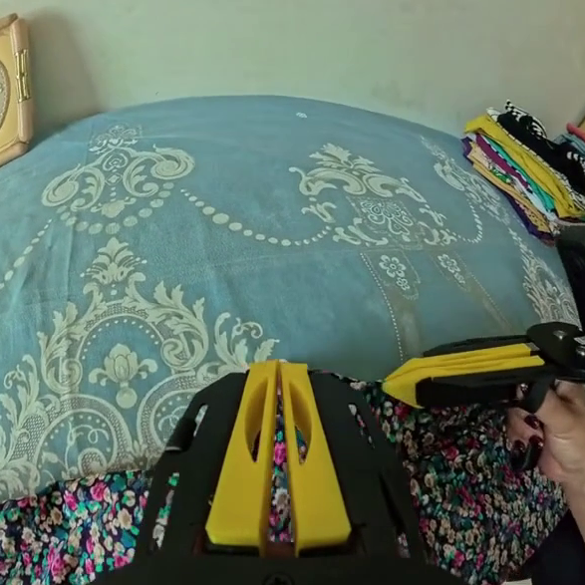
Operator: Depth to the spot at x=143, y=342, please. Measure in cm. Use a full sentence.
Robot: The spot at x=143, y=342 has a depth from the camera of 27.6 cm.
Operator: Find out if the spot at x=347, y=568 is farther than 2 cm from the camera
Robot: yep
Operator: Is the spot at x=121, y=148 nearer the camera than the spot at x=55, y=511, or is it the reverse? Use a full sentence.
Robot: Of the spot at x=121, y=148 and the spot at x=55, y=511, nearest the camera position is the spot at x=55, y=511.
